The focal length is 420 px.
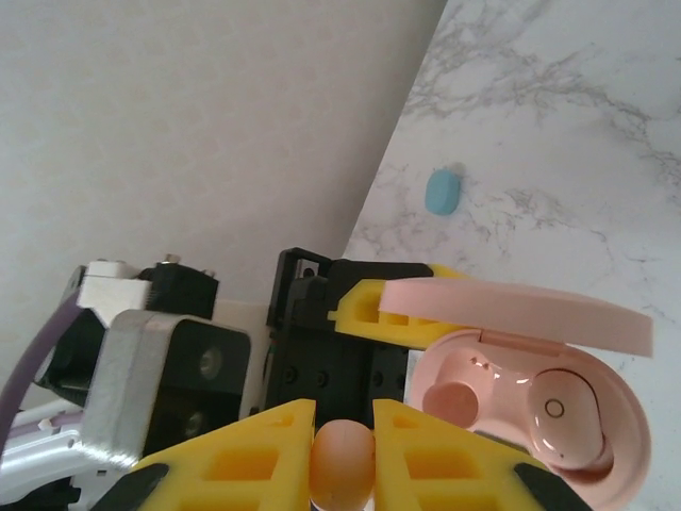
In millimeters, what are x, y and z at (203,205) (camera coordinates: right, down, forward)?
(-223, -80, 669)

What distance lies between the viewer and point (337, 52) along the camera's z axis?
0.691 m

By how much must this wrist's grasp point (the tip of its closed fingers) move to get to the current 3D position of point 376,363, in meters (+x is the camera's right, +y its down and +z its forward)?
(0.013, 0.010, 0.083)

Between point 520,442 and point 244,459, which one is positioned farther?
point 520,442

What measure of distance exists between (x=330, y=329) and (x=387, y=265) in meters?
0.030

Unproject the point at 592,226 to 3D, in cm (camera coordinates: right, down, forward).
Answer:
(23.4, -2.7, 38.6)

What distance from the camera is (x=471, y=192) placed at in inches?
20.69

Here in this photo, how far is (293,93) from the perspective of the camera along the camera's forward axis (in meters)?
0.679

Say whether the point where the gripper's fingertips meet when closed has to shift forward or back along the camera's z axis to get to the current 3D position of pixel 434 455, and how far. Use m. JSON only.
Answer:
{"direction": "back", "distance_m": 0.023}

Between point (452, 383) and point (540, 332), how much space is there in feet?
0.166

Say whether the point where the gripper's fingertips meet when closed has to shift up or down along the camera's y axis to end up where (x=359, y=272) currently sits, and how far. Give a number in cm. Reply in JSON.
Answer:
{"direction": "up", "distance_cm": 3.0}

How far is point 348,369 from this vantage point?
0.170 meters

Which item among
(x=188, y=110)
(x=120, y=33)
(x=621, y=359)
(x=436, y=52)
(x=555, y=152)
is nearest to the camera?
(x=621, y=359)

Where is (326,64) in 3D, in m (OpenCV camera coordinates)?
(-0.027, -0.317, 0.688)

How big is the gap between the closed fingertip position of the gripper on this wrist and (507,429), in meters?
0.043

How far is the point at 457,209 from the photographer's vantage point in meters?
0.540

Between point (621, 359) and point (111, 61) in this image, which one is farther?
point (111, 61)

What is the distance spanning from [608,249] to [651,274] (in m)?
0.042

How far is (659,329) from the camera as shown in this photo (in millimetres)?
322

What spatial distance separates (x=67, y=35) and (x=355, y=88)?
1.395 ft

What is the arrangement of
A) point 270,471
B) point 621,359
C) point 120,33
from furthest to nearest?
point 120,33
point 621,359
point 270,471

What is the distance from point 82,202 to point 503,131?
578mm

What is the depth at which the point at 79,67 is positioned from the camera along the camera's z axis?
537 millimetres

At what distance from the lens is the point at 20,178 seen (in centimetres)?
54.6

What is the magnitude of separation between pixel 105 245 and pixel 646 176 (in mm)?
675

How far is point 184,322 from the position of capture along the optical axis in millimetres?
112

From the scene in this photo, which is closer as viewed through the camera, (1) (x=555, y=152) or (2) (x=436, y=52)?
(1) (x=555, y=152)
